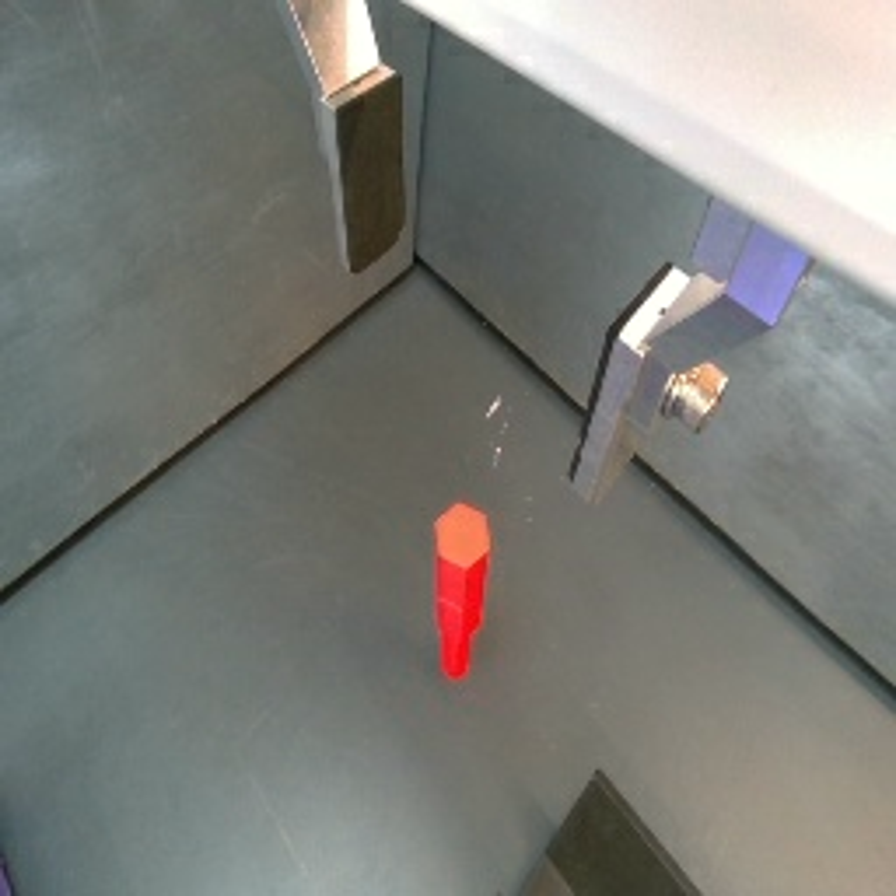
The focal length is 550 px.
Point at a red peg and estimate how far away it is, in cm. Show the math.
Pixel: (463, 533)
Opposite edges: (439, 591), (484, 591)
Apparent span = 484 - 439 = 45 px
Physical span: about 1.9 cm
Depth = focal length * physical span / apparent span = 550 * 1.9 / 45 = 23.2 cm
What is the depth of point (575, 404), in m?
0.38
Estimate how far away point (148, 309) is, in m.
0.34
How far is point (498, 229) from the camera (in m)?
0.39
